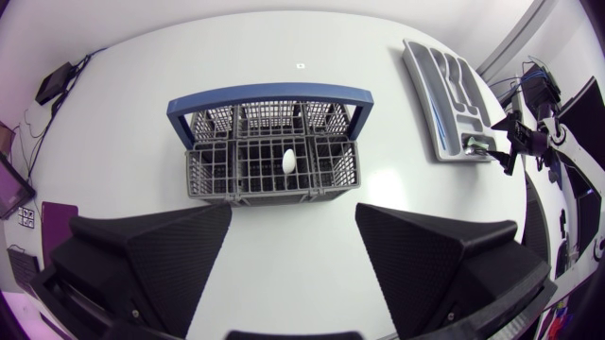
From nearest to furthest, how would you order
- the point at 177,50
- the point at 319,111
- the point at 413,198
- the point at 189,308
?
1. the point at 189,308
2. the point at 319,111
3. the point at 413,198
4. the point at 177,50

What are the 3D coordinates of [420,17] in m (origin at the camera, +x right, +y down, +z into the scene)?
(0.494, -0.534, 0.603)

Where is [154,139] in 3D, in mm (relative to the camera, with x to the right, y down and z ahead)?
(-295, -31, 385)

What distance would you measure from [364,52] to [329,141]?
38.1cm

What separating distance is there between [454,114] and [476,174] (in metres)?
0.18

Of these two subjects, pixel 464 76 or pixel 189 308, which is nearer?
pixel 189 308

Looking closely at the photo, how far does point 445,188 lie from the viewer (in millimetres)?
394

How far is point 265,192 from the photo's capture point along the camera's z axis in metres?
0.25

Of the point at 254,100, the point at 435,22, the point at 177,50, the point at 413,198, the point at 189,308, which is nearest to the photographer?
the point at 189,308

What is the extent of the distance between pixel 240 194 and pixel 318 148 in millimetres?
117

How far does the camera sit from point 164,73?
0.45 m

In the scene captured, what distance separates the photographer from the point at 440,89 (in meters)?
0.46

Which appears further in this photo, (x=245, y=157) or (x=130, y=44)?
(x=130, y=44)

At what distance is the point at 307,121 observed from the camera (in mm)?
290

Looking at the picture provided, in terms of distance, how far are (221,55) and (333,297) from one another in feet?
1.92

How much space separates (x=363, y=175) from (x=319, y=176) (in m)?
0.16

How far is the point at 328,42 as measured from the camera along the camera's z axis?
52.3 centimetres

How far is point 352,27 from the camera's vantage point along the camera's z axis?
0.56 m

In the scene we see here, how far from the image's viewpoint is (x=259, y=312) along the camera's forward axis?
0.29 m

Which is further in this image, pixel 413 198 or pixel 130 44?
pixel 130 44

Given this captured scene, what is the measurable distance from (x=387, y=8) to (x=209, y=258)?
843mm

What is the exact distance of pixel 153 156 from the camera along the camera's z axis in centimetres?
37.2

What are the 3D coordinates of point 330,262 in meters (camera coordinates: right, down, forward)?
(0.063, 0.185, 0.330)
